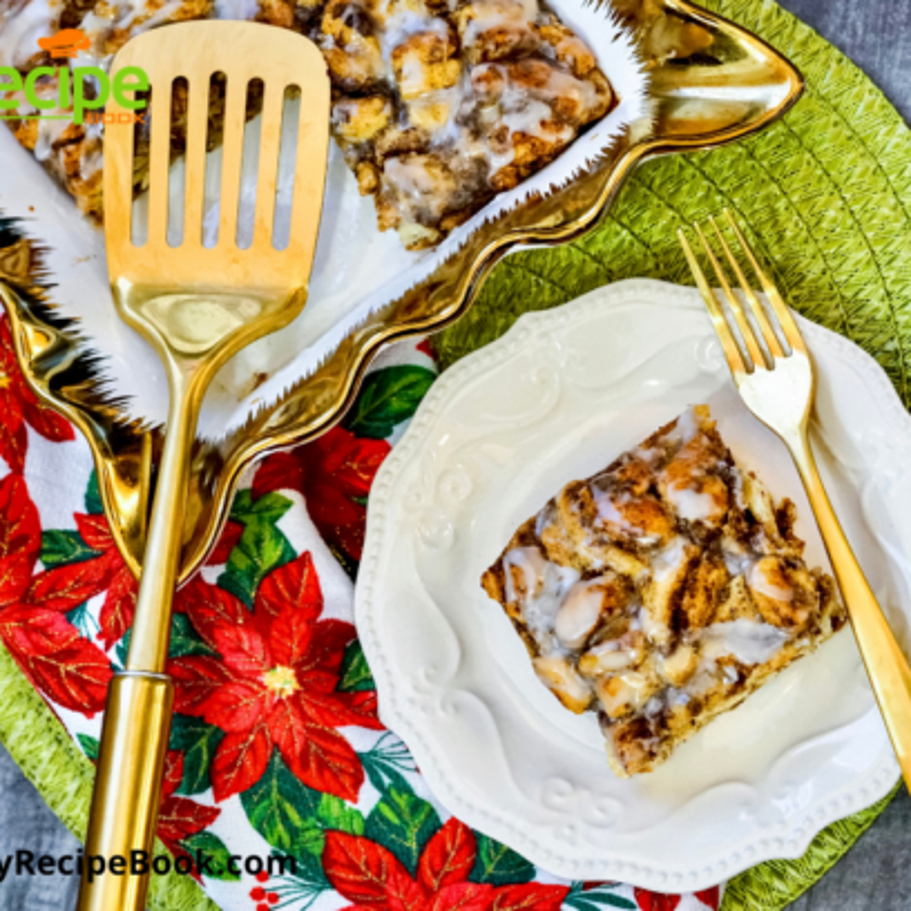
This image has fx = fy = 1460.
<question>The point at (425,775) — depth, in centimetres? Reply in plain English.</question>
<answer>Close to 46.2 cm.</answer>
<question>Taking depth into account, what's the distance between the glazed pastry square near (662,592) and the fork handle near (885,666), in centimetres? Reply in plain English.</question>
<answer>Best guess: 7.2 cm.</answer>
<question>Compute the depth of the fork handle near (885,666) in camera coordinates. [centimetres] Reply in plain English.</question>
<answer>44.5 cm or so.</answer>
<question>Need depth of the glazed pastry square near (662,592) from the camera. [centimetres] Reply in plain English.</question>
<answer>Roughly 44.5 cm from the viewpoint.</answer>
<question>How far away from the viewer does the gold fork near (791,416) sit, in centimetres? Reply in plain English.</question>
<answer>46.6 cm, roughly.</answer>
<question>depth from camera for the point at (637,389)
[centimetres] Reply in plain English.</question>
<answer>Depth: 48.7 cm.</answer>
